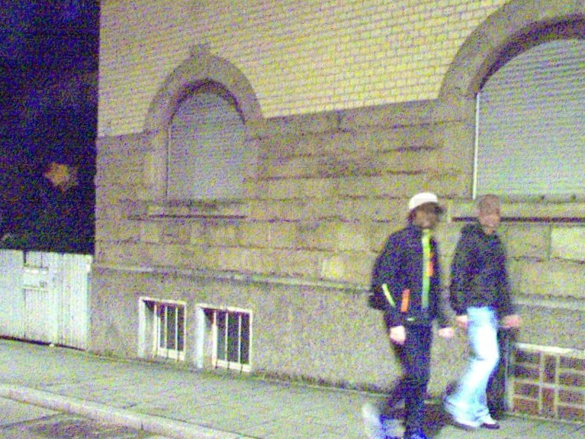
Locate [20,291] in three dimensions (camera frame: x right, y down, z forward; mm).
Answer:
(-4444, 1146, 12548)

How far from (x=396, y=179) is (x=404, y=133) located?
0.45 m

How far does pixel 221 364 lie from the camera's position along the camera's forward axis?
9396 millimetres

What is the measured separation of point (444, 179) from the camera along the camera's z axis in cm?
707

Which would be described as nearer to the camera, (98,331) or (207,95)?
(207,95)

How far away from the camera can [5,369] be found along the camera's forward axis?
987 centimetres

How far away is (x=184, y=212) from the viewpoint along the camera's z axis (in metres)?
9.65

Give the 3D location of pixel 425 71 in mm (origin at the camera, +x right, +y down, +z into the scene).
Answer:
(1275, -1372, 7291)

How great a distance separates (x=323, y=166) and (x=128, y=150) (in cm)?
355

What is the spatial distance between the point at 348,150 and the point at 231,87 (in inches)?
78.3

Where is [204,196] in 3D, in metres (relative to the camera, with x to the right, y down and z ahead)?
(-1.13, -0.28, 9.78)

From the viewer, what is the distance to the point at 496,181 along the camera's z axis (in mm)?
6962

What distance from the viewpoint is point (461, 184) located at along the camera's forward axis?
6988 mm

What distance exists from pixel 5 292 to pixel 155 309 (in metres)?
4.07

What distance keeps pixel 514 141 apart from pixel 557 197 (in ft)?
2.20

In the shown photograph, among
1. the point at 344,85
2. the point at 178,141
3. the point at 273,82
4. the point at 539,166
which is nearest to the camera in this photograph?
the point at 539,166

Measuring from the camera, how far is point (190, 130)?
392 inches

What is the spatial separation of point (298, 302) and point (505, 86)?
306 centimetres

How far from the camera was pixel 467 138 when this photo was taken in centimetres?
698

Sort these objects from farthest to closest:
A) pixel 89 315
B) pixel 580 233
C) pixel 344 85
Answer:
pixel 89 315 > pixel 344 85 > pixel 580 233

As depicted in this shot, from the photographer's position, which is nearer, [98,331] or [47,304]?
[98,331]

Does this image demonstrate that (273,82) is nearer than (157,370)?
Yes

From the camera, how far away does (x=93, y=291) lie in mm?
10942
